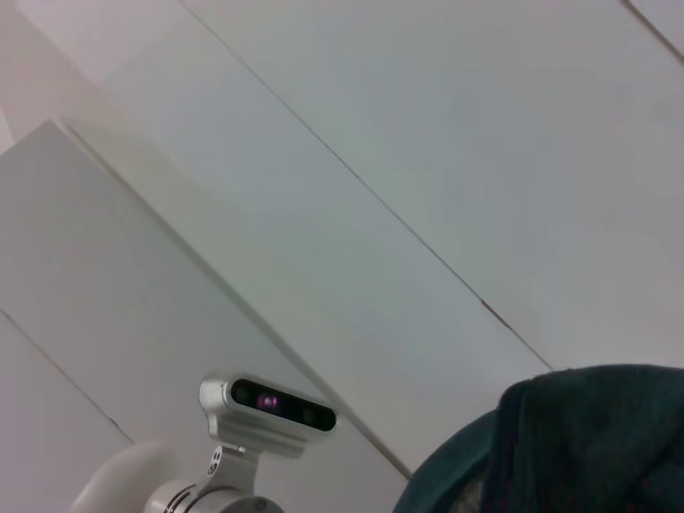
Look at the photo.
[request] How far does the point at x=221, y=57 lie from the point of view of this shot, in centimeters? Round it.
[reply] 74 cm.
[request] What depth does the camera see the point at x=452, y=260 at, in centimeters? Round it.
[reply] 69 cm.
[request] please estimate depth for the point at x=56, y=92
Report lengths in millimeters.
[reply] 1293 mm.
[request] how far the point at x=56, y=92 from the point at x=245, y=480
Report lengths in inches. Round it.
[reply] 44 in.
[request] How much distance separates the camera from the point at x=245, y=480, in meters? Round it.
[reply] 0.42 m.
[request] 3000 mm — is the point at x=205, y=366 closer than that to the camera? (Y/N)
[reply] Y.
